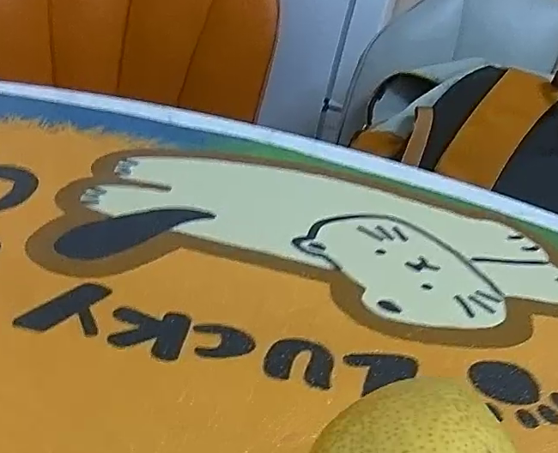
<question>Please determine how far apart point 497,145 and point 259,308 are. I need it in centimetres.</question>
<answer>48.0 centimetres</answer>
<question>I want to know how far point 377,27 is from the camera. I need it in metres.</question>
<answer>1.031 metres</answer>
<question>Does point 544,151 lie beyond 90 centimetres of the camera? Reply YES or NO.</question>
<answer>NO</answer>
